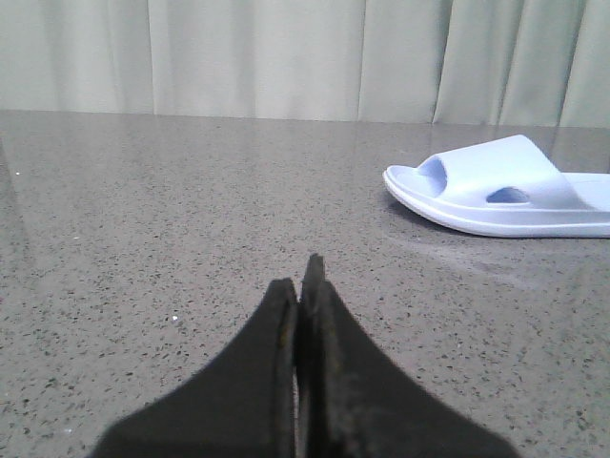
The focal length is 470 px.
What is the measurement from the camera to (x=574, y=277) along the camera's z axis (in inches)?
12.27

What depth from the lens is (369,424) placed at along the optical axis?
0.06m

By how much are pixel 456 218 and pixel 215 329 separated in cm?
20.6

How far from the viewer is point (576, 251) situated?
34.6cm

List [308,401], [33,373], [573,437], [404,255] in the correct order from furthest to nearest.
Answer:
[404,255]
[33,373]
[573,437]
[308,401]

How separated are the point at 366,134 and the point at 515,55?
0.834 feet

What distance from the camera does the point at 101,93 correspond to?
0.72 m

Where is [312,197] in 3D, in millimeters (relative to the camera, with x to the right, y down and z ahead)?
(6, -10, 436)

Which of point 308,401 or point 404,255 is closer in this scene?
point 308,401

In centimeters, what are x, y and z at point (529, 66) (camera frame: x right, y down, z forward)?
(33.4, -21.1, 70.5)

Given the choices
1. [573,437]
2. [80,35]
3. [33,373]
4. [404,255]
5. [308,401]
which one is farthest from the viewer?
[80,35]

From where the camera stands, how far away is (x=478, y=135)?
672mm

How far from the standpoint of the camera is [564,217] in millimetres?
349

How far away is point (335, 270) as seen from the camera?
12.28 inches

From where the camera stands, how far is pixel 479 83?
2.324 ft

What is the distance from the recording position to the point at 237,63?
71.0 centimetres

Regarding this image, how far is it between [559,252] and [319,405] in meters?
0.32

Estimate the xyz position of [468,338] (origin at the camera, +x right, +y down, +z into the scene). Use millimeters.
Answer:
(87, 69, 251)

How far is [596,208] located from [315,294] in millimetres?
315

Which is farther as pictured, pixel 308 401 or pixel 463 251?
pixel 463 251

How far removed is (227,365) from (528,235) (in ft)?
1.11

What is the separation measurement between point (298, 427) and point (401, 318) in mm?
170
